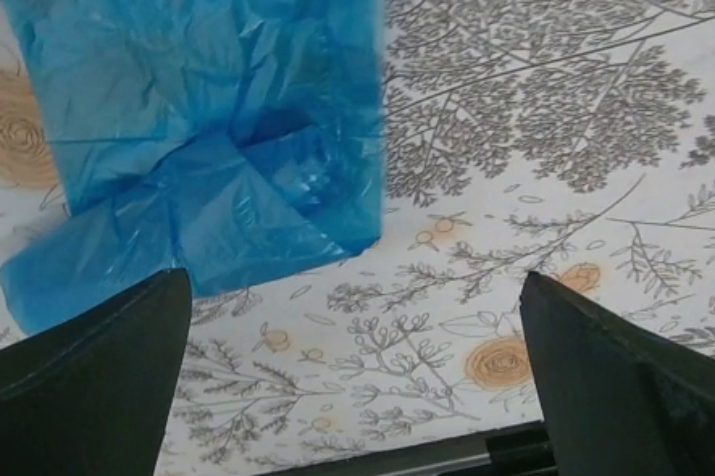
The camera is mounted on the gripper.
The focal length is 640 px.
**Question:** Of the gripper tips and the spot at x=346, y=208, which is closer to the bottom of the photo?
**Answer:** the gripper tips

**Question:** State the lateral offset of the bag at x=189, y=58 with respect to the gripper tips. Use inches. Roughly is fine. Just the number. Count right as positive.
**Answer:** -2

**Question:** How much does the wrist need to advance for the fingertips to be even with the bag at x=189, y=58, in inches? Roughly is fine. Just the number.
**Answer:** 3

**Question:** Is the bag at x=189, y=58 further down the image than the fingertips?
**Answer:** no

